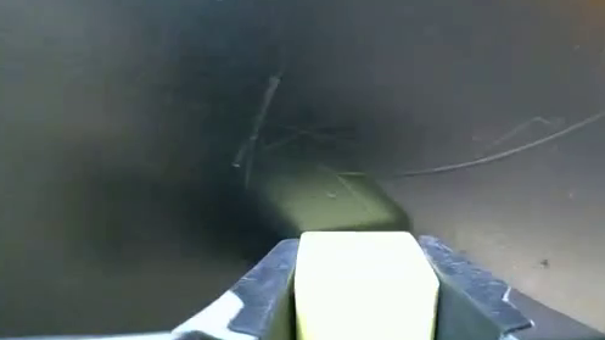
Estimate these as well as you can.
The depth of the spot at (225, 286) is 111 millimetres.
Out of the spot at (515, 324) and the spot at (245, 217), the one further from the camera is the spot at (245, 217).
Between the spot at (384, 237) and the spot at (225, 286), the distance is 46 millimetres.
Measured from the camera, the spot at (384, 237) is 100 millimetres away.
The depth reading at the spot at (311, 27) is 97 millimetres.
